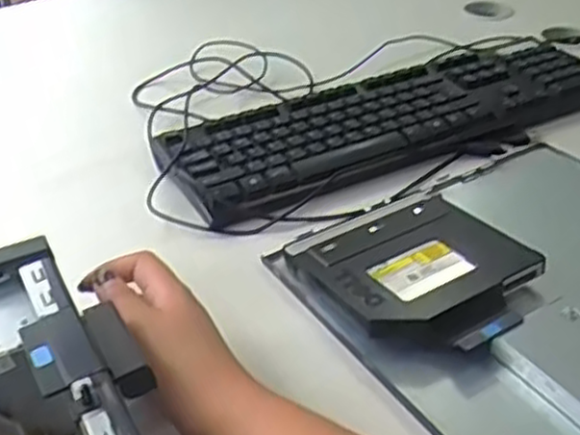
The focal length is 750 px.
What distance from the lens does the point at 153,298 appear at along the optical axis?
1.367 ft

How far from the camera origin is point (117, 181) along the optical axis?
642mm

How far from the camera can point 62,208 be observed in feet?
2.006

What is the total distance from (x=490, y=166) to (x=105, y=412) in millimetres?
427

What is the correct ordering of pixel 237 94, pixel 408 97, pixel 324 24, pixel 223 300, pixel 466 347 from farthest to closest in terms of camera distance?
pixel 324 24 → pixel 237 94 → pixel 408 97 → pixel 223 300 → pixel 466 347

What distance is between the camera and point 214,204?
0.578 meters

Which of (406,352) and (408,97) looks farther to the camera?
(408,97)

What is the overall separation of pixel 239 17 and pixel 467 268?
72.4cm

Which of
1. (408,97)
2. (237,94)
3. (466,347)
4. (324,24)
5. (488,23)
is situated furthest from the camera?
(324,24)

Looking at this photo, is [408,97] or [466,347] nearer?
[466,347]

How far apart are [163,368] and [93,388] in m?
0.058

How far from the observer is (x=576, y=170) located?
618mm

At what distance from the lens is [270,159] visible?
620mm

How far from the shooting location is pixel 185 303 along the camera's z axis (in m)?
0.418

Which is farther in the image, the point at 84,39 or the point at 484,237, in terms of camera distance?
the point at 84,39

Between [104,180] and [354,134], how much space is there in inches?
8.65

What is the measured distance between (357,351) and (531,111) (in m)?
0.350

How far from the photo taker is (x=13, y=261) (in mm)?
408

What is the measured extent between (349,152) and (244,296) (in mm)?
173

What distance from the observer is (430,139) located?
25.61 inches

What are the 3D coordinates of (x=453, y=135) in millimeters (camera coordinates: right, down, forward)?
(145, -73, 659)

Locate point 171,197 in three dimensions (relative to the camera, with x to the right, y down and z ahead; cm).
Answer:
(-9.4, -1.6, 59.7)

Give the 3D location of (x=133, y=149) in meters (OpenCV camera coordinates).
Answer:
(-0.141, -0.061, 0.679)
